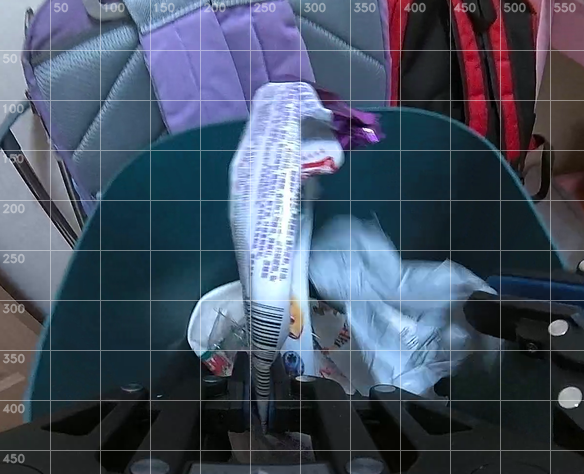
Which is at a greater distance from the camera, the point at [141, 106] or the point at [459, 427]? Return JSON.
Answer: {"estimate": "point at [141, 106]"}
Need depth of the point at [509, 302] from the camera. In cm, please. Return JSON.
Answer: {"estimate_cm": 10.8}
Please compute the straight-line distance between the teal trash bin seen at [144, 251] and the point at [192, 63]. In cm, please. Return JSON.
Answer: {"estimate_cm": 12.7}
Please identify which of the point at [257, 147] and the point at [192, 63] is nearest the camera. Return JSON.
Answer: {"estimate": "point at [257, 147]"}
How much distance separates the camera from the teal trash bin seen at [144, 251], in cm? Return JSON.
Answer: {"estimate_cm": 22.0}
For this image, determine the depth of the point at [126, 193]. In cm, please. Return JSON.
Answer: {"estimate_cm": 20.1}
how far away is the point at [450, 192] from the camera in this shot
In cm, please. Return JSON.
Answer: {"estimate_cm": 22.5}
